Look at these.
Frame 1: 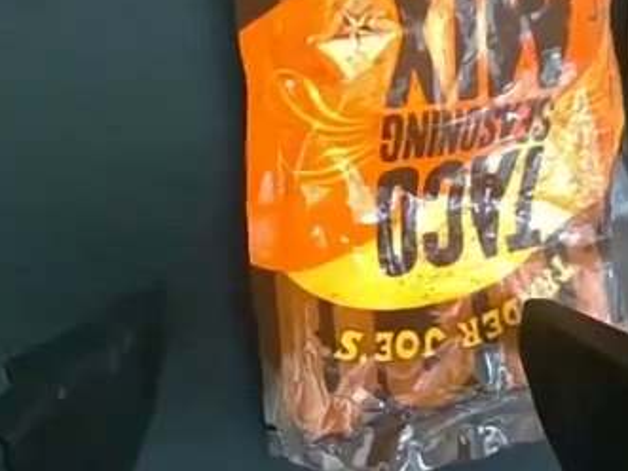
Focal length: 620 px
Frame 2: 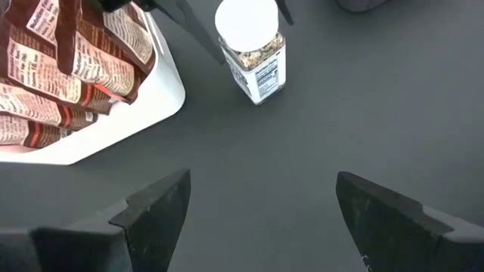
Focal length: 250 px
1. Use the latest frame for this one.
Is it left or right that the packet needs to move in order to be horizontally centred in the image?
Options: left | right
right
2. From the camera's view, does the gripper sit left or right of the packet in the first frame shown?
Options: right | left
left
